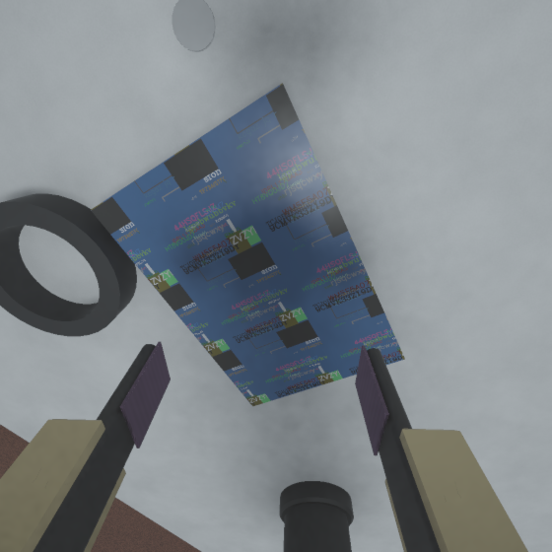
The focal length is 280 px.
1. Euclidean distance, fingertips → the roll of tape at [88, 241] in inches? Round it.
6 inches away.
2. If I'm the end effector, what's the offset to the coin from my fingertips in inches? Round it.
Head 2 inches left, 5 inches up and 4 inches forward.
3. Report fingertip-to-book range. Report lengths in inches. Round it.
That's about 3 inches.
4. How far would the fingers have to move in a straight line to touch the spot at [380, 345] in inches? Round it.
Roughly 5 inches.
